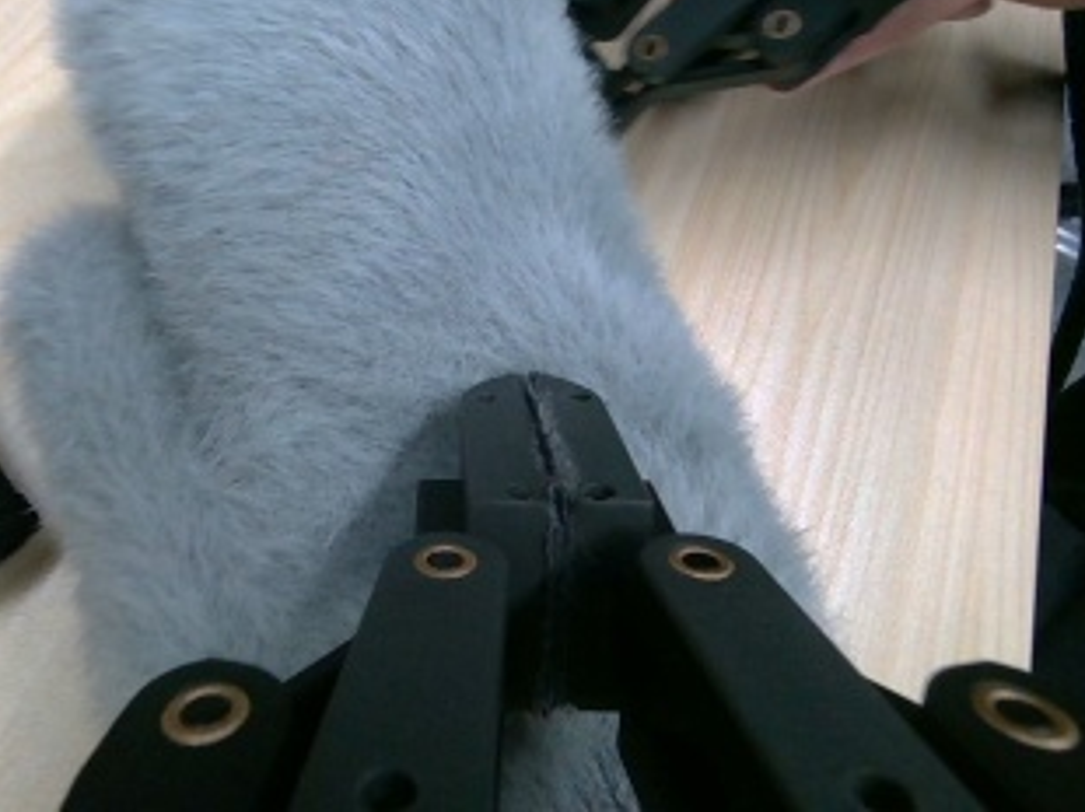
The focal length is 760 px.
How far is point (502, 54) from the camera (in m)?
0.127
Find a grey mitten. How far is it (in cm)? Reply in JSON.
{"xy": [369, 246], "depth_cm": 11.5}
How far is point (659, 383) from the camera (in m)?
0.114
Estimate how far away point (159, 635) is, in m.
0.108
